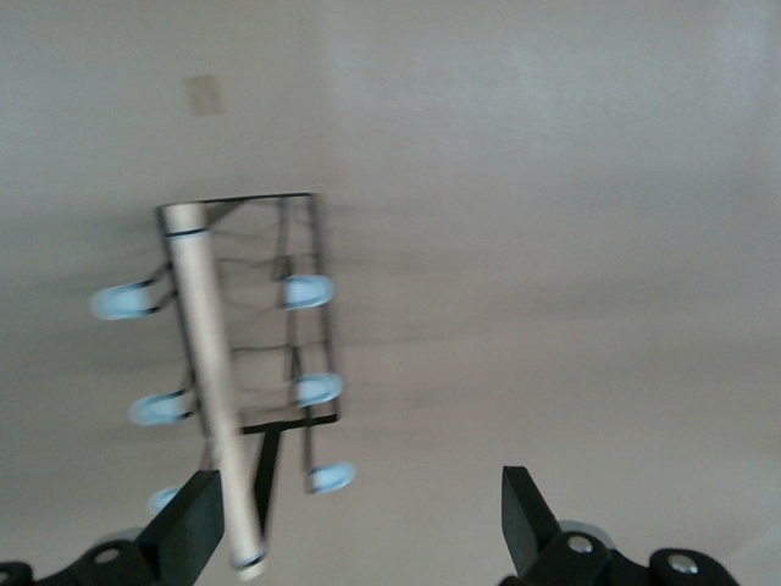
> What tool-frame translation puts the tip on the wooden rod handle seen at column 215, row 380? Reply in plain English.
Head 3.7 inches left, 0.2 inches up and 4.4 inches forward.
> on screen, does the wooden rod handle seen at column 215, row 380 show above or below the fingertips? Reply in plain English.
In the image, the wooden rod handle seen at column 215, row 380 is above the fingertips.
